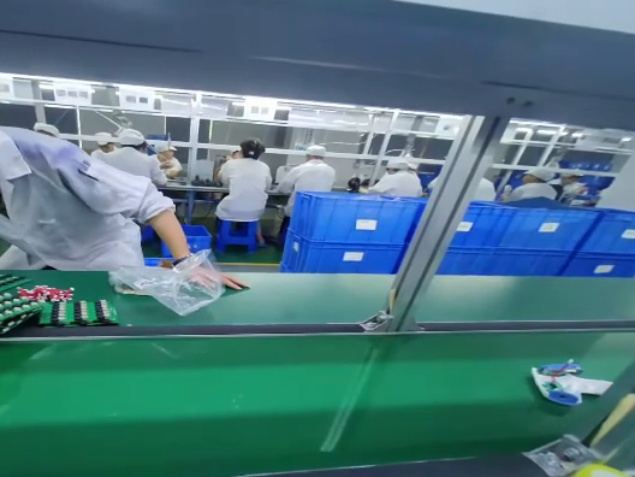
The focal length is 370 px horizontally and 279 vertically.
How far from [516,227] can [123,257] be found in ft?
7.416

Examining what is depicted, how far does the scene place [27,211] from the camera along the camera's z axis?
0.777 m

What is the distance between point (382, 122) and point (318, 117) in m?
0.697

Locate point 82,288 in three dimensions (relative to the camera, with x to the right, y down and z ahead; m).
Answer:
(-0.486, 0.126, 0.686)

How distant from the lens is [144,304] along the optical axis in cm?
71.2

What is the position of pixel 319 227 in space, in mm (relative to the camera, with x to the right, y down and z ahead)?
(-2, -68, 2038)

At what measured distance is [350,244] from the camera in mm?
2122

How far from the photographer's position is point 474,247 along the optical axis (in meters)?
2.470

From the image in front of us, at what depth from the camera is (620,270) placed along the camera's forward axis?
3.344 m

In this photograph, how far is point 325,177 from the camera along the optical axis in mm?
3644

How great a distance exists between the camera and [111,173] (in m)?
0.806

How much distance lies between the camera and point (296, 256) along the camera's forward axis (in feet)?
7.208

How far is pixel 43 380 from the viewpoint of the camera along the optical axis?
0.798 m

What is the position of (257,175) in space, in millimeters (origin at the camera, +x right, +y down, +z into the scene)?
(-519, -691, 3321)

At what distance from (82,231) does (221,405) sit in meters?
0.713
